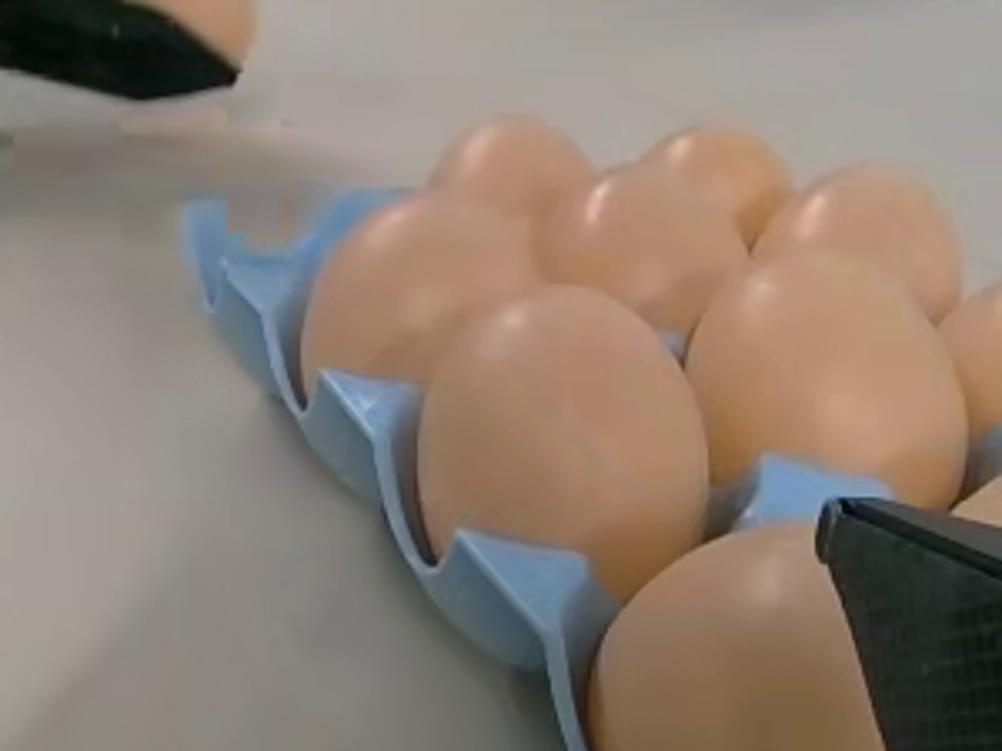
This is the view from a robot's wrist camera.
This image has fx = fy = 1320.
**Looking at the picture, what's the actual width of the tan oval egg at x=559, y=438?**
Looks like 40mm.

**i need the depth for the tan oval egg at x=559, y=438**
The tan oval egg at x=559, y=438 sits about 177mm away.

